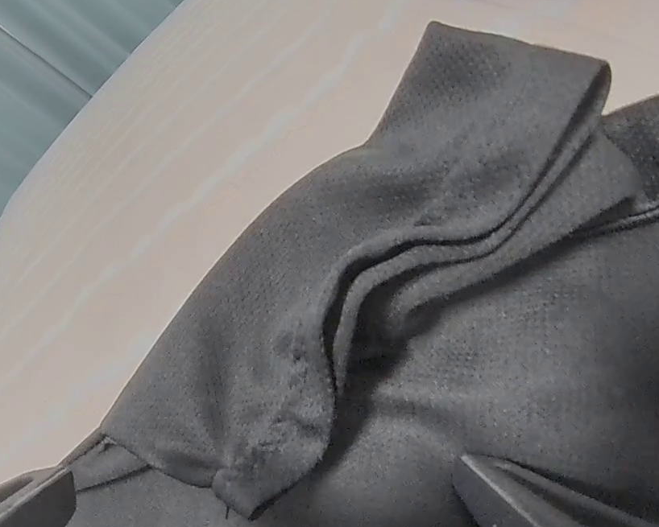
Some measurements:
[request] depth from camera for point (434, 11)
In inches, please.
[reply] 7.2 in
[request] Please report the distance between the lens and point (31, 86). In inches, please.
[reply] 44.1 in
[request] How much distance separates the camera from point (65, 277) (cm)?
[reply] 29.5 cm
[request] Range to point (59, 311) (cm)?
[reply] 26.7 cm
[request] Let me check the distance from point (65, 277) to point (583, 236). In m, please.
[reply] 0.339 m
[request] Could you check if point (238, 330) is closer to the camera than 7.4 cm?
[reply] no
